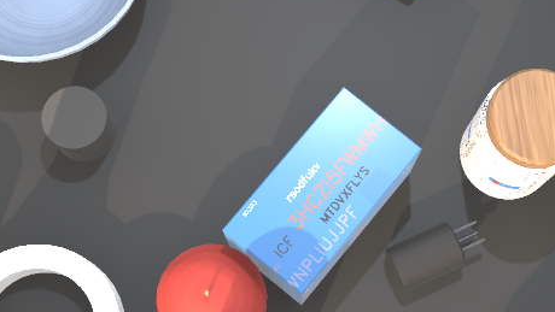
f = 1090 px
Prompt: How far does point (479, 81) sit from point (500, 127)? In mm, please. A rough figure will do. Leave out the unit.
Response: 123

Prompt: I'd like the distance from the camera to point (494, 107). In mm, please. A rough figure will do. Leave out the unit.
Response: 634

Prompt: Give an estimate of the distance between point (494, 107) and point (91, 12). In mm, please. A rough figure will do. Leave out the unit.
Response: 291

